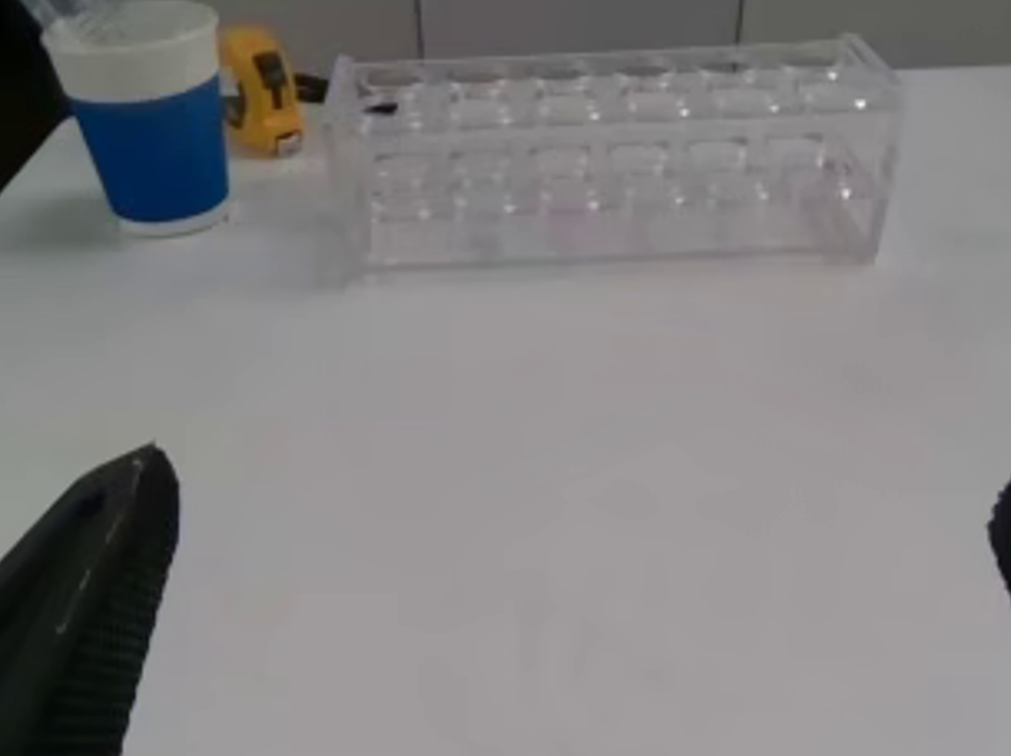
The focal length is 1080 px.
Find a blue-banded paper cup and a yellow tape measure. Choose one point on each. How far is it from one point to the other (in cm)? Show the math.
Blue-banded paper cup: pixel (140, 71), depth ≈ 46.6 cm
Yellow tape measure: pixel (263, 117), depth ≈ 58.1 cm
Difference in the image plane ≈ 3.8 cm
Depth difference = 58.1 − 46.6 = 11.5 cm
Total distance = √(difference in the image plane² + depth difference²) = √(3.8² + 11.5²) = 12.1 cm
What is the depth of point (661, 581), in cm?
31.8
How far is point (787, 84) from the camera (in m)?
0.448
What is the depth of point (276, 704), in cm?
28.9
